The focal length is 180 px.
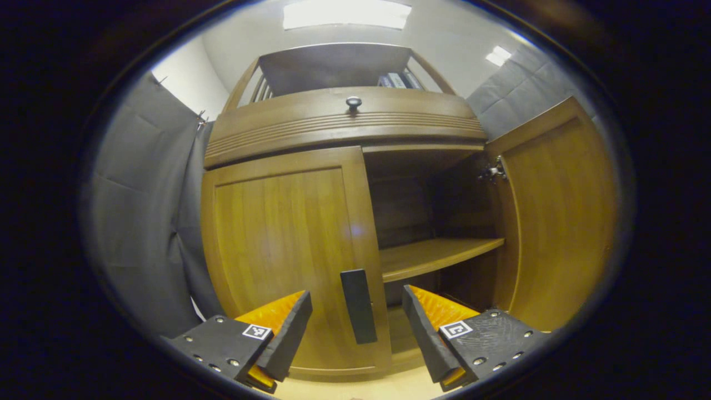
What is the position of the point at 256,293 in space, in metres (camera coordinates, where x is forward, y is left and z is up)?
(0.213, 0.154, -0.162)

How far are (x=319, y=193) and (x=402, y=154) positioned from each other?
7.18 inches

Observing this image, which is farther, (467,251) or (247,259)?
(467,251)

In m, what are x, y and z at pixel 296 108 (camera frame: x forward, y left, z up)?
(0.286, 0.113, 0.207)

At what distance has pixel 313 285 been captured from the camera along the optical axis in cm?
22.8

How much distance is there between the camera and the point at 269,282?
220 mm

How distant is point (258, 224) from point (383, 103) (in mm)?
335

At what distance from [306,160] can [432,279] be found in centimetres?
64.2

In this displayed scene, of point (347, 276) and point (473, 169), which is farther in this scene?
point (473, 169)

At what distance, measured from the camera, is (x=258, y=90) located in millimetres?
497

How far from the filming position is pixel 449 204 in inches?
19.82

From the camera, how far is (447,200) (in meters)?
0.510

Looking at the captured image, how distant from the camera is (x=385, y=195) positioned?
0.620 metres

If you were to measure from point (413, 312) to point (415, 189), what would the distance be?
582 millimetres

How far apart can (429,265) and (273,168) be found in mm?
318

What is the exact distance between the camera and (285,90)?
0.688 m

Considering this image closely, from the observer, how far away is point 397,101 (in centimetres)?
30.6

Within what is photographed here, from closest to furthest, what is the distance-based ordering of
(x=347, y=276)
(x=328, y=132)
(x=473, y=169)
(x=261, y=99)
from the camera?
(x=347, y=276), (x=328, y=132), (x=473, y=169), (x=261, y=99)

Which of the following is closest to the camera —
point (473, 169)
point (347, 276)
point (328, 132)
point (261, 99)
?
point (347, 276)

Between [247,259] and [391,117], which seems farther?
[391,117]

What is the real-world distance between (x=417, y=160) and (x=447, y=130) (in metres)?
0.107

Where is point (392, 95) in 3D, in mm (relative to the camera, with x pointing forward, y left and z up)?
(310, -80, 257)

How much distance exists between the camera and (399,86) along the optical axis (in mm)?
516
